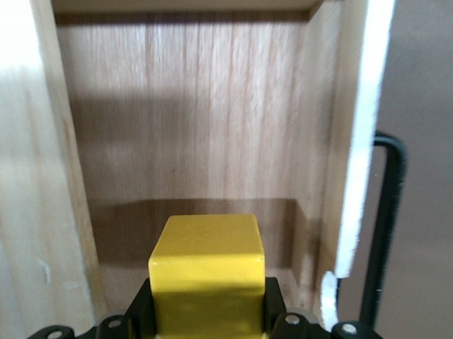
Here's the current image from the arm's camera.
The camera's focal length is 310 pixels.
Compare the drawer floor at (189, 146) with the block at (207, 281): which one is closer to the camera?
The block

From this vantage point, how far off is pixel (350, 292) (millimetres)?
369 mm

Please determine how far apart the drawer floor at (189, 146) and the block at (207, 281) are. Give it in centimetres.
9.2 cm

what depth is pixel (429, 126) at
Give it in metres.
0.309 m

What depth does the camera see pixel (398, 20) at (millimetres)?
283 mm

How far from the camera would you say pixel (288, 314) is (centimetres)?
11.4 cm

